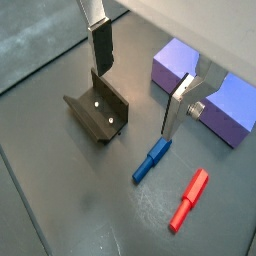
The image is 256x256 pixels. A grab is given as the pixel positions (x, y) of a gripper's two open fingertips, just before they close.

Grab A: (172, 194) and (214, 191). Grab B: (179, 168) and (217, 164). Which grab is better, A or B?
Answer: A

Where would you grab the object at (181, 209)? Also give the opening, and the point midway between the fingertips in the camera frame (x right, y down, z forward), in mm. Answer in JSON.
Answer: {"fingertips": [[177, 189], [199, 213]], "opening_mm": 45, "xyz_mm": [112, 99, 278]}

